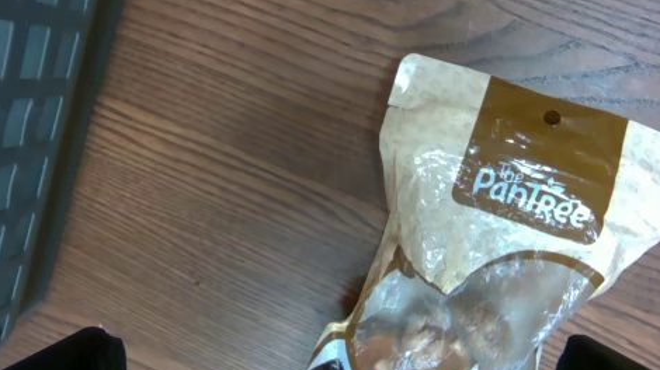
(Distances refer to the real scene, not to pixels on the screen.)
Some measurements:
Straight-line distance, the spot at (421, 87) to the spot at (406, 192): 0.052 m.
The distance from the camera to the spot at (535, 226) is 0.215 m.
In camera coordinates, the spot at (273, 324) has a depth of 0.299 m.
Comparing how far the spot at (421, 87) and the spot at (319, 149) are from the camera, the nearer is the spot at (421, 87).
